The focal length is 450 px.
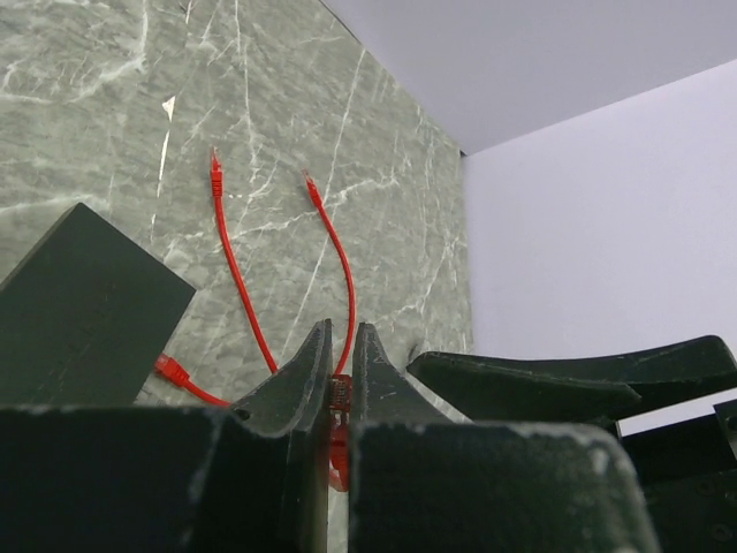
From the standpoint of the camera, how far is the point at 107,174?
0.334 metres

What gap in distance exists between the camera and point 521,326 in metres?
0.809

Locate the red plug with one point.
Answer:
(337, 392)

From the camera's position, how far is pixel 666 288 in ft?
2.247

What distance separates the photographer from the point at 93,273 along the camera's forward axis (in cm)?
28.9

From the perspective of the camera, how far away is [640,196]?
73.7 centimetres

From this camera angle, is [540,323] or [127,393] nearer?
[127,393]

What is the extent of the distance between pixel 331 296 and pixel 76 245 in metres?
0.275

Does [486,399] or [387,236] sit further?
[387,236]

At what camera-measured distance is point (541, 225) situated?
2.718 ft

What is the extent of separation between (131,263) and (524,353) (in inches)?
26.38

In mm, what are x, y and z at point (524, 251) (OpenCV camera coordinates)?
(293, -52, 837)

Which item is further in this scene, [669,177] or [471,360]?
[669,177]

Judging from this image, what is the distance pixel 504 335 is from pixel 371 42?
1.794ft

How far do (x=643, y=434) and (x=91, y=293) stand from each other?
0.315 m

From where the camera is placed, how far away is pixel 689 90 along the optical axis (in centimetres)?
72.8

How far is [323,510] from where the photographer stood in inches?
3.10

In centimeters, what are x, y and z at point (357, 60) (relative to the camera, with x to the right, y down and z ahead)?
(-1.4, -32.1, 65.8)
